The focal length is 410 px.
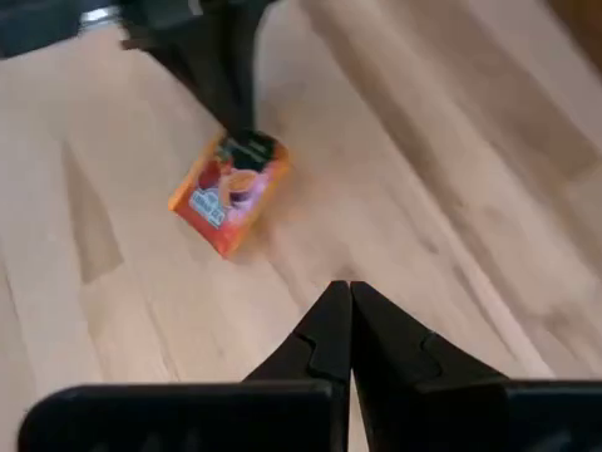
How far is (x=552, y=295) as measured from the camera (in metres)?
0.196

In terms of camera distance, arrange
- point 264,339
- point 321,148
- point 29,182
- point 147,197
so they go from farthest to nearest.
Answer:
point 29,182
point 147,197
point 321,148
point 264,339

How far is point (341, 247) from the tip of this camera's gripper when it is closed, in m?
0.120

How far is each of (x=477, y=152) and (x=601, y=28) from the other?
0.088 m

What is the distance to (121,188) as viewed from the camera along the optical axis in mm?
275

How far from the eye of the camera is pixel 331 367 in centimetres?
6.1

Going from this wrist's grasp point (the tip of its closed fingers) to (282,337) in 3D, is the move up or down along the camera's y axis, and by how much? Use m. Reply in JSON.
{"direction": "down", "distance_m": 0.042}

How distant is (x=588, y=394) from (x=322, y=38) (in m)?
0.271

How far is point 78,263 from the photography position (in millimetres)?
267

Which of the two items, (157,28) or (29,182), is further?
(29,182)

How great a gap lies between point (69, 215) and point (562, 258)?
301mm

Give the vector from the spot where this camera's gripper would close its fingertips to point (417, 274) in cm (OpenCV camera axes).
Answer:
(4.7, 0.7, 10.6)

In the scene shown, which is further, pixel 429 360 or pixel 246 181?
pixel 246 181

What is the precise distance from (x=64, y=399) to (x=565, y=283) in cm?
22.2

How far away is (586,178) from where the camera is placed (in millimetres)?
205

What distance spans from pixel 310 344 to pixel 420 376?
19 millimetres

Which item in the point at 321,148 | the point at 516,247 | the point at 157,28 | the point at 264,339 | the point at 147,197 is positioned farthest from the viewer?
the point at 147,197

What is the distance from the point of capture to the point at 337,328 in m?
0.075

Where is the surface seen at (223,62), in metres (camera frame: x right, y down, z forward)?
(-0.041, -0.087, 0.216)

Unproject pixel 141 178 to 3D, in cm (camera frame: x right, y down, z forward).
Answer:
(-10.6, -3.1, 27.3)

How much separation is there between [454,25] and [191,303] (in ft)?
0.764

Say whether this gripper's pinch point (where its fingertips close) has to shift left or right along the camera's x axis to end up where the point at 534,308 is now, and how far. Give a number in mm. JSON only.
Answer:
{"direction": "right", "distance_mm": 102}

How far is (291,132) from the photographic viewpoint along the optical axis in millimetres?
255

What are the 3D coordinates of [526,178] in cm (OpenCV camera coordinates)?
(12.1, -2.5, 21.3)

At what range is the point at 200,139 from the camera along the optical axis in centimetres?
27.0

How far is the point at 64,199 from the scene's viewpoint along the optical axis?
0.284 m
